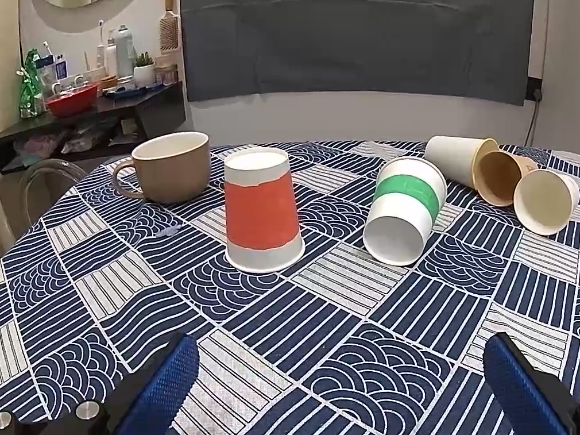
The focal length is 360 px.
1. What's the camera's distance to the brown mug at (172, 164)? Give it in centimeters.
approximately 36.0 cm
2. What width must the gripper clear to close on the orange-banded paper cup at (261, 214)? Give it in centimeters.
approximately 5.9 cm
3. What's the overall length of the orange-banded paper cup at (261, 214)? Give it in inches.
approximately 4.1 in
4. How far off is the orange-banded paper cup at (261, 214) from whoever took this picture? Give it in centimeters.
approximately 27.6 cm
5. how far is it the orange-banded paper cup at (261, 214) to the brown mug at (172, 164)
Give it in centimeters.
approximately 16.3 cm
